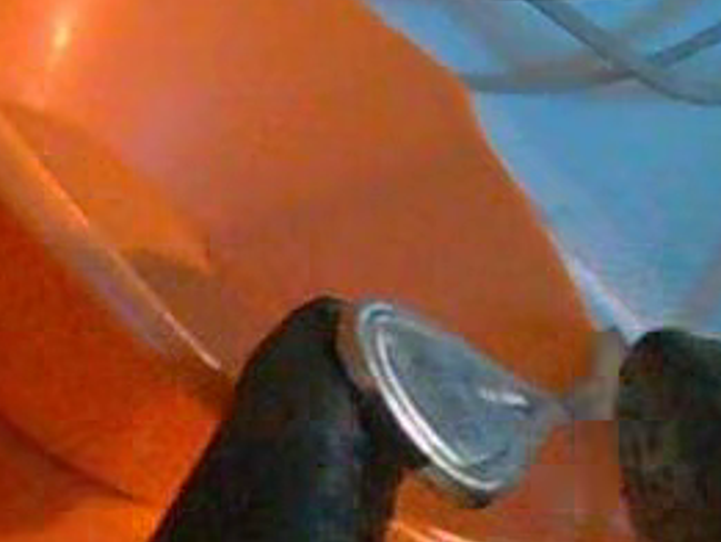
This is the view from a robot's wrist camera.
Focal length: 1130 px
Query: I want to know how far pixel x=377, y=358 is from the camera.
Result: 9.4cm.
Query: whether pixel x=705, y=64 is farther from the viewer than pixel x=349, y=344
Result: Yes.
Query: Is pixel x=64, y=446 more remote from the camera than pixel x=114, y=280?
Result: Yes.
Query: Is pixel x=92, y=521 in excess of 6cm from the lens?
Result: Yes.
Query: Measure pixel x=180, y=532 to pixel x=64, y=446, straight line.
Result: 8.6cm.
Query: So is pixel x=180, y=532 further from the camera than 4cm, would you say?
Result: Yes.
